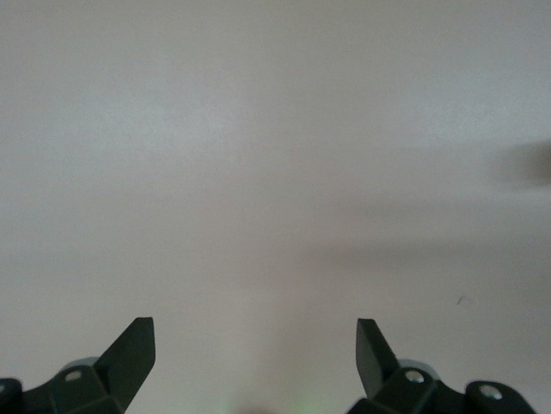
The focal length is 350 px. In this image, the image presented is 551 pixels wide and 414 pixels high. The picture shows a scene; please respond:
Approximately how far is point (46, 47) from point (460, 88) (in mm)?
712

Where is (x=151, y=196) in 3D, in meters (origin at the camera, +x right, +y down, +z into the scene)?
(-0.224, -0.018, 0.619)

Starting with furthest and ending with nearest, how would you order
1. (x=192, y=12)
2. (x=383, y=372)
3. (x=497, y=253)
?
(x=497, y=253), (x=192, y=12), (x=383, y=372)

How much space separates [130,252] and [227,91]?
341 millimetres

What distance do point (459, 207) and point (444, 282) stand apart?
0.141 metres

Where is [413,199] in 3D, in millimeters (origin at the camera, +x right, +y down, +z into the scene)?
(248, -13, 615)

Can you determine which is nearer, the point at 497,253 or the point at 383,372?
the point at 383,372

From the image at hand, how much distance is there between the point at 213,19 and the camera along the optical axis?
1.882 feet

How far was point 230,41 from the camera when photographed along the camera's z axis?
0.579 meters

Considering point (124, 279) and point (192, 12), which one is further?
point (124, 279)

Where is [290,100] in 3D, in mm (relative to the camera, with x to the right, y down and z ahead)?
(26, -183, 592)

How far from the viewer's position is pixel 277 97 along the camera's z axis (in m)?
0.592

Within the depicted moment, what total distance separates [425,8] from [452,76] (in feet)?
0.399

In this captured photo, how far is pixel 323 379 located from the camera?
2.185ft

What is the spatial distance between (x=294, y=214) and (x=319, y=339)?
0.813ft

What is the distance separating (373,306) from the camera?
0.643m

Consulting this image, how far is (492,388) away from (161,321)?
2.114ft

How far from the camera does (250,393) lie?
67.2 centimetres

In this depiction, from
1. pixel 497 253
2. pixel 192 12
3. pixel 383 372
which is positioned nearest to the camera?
pixel 383 372

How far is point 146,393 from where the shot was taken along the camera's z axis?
26.57 inches

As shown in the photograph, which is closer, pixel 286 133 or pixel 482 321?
pixel 286 133

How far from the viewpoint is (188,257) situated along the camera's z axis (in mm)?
635

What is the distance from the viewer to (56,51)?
584mm
